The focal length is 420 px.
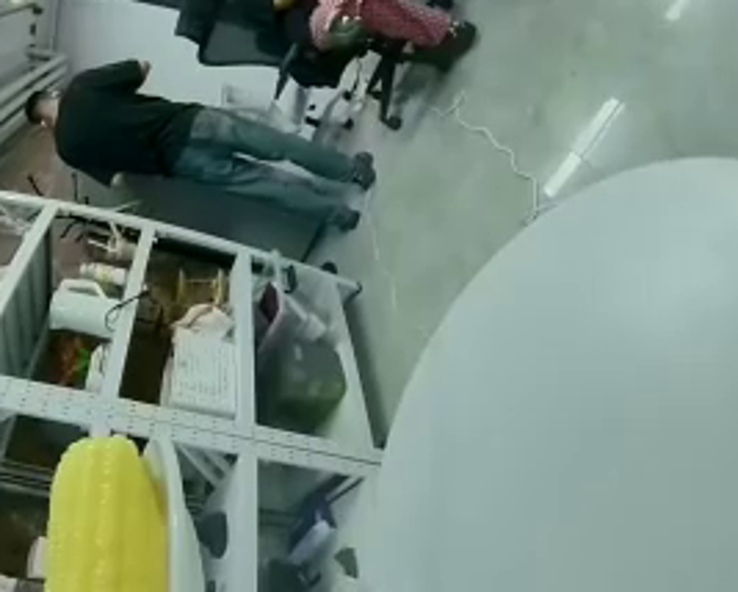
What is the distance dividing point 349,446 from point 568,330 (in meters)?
1.021

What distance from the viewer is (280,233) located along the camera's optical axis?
2489mm

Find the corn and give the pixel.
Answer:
(92, 546)

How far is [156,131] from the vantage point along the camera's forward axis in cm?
170.3

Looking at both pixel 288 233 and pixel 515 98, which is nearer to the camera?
pixel 515 98

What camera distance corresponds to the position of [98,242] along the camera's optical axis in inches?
56.85

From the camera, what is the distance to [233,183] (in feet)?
6.465

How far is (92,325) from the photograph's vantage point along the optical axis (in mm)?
1203

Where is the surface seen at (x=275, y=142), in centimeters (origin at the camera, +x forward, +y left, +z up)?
(196.3, 38.8, 71.5)

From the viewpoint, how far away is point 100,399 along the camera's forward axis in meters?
0.887

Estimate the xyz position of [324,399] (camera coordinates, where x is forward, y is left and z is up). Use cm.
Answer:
(144.2, 14.1, -35.2)

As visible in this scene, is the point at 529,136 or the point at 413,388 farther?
the point at 529,136

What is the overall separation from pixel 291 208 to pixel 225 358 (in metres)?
1.062

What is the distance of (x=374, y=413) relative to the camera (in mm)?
1582

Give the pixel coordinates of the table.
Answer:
(706, 504)

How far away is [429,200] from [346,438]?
0.937m

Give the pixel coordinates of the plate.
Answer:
(178, 532)

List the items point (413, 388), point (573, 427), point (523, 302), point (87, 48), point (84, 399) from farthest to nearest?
point (87, 48), point (84, 399), point (413, 388), point (523, 302), point (573, 427)

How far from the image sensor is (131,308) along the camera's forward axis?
1182 mm

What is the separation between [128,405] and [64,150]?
1412 mm
